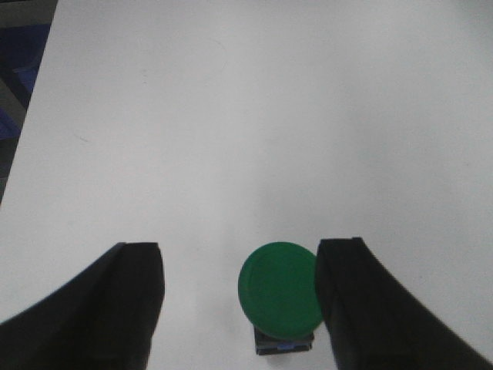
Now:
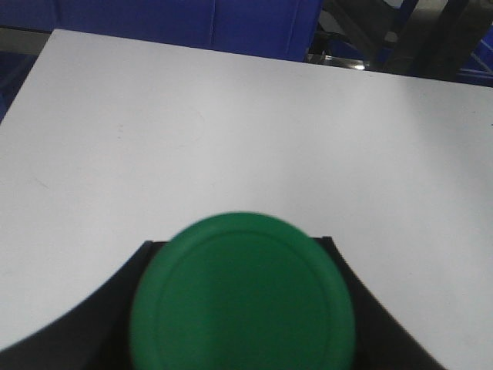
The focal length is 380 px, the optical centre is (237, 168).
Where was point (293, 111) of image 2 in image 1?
[319, 20]
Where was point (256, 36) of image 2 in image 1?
out of view
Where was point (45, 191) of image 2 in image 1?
[86, 145]
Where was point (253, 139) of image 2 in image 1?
[280, 59]
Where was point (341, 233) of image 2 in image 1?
[386, 137]
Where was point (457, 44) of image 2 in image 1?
out of view
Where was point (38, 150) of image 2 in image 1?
[72, 109]
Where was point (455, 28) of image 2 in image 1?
out of view
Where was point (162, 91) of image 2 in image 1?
[178, 28]
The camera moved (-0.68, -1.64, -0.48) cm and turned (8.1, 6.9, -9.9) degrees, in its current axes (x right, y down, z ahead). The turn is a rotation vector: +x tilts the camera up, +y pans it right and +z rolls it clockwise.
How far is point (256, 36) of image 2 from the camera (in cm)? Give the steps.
Same point in image 1: out of view, so can't triangulate
Depth ~ 47.9 cm
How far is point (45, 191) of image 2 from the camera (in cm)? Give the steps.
Same point in image 1: (86, 145)
Lens distortion: small
With the camera's turn undone = (86, 145) rotated by (-8.1, -6.9, 9.9) degrees = (33, 168)
Disparity in y = 168 - 191 = -23 px
Pixels from centre = 168 - 168 = 0 px
Depth = (focal length * move down - pixels from centre * move ahead) / disparity = (380 * (-1.64) - 0 * (-0.48)) / (-23) = (-623.2 - 0) / (-23) = -623.2 / (-23) = 27.1 cm
